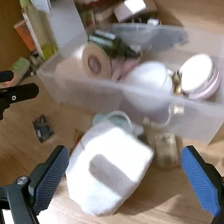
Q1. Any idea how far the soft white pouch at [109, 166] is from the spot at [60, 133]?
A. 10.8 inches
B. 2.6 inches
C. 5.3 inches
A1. C.

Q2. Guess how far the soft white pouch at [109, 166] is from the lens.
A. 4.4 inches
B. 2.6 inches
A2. A.

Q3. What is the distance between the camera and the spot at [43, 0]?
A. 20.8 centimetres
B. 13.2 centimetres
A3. A.

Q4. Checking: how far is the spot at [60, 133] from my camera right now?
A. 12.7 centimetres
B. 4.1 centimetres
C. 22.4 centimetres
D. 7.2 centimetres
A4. C.

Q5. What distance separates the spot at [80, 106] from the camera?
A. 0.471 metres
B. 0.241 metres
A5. B.

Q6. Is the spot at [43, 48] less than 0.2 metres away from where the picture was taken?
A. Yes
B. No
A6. B.

